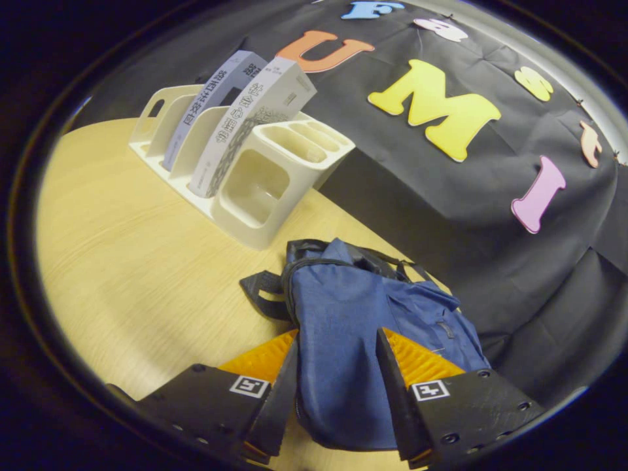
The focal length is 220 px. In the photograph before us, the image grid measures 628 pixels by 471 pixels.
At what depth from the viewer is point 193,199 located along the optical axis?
27.5cm

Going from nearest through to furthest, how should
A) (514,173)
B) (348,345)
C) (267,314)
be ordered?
(348,345) → (267,314) → (514,173)

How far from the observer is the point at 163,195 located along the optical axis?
0.250m

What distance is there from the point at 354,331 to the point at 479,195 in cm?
60.0

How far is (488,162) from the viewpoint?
1.471 feet

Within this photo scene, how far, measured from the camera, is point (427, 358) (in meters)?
0.086

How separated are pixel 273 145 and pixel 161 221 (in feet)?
0.550

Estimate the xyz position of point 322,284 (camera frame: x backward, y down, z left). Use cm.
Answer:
(-19.5, 5.1, -0.7)

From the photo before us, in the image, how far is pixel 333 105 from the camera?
55.3cm

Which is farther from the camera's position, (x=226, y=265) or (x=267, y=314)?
(x=226, y=265)

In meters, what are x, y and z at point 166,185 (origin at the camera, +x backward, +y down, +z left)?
(-0.269, -0.094, 0.234)

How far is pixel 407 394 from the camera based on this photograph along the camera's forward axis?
0.055 metres

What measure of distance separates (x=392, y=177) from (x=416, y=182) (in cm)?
7.1

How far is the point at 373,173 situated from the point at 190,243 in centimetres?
51.3

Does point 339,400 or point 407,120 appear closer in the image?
point 339,400

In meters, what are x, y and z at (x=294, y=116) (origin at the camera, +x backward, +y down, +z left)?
(-0.376, -0.275, 0.047)

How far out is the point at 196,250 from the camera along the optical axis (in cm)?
21.4

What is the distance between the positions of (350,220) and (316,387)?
542 millimetres

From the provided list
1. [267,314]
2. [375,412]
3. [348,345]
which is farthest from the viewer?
[267,314]

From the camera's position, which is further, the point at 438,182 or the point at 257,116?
the point at 438,182

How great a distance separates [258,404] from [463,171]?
68.6 cm

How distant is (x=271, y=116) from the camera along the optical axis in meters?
0.287

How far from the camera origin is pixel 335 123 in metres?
0.565
